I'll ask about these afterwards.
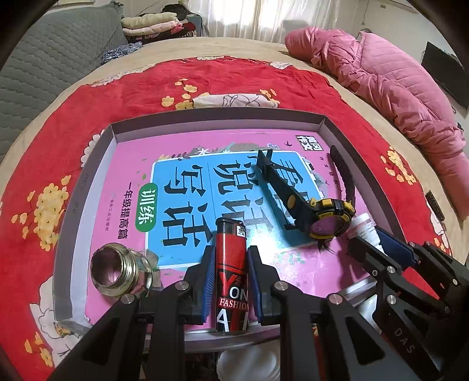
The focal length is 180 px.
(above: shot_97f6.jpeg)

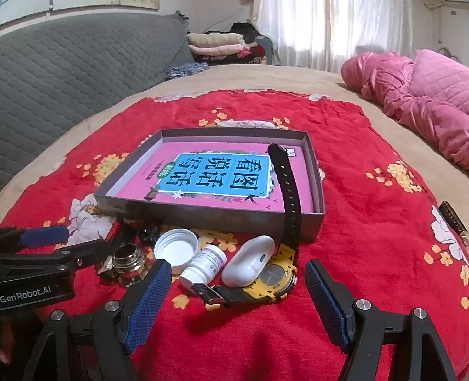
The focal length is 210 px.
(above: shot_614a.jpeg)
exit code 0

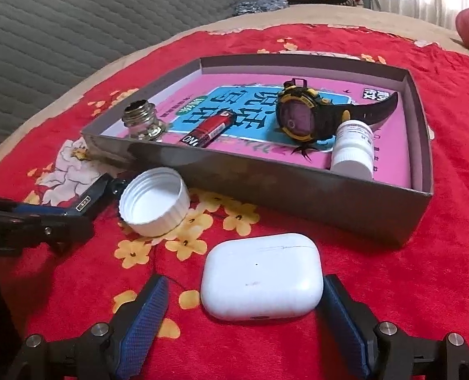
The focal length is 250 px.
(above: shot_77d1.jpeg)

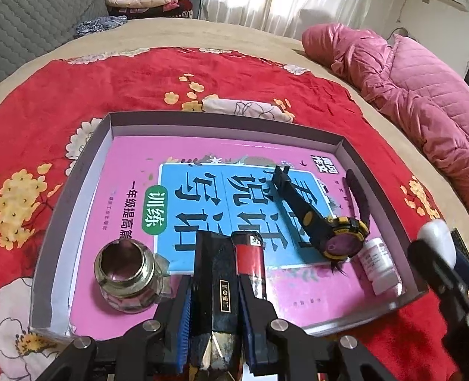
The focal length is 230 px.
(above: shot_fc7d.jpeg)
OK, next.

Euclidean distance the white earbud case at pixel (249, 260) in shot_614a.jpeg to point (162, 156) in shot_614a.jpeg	11 in
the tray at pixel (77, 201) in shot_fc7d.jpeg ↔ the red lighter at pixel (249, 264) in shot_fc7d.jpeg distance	6 in
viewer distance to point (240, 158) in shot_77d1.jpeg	5 in
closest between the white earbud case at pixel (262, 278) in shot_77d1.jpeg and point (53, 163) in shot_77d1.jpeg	the white earbud case at pixel (262, 278) in shot_77d1.jpeg
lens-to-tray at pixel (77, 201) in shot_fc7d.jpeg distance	6 in
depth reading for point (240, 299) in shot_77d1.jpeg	4 in
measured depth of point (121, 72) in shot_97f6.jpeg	14 in
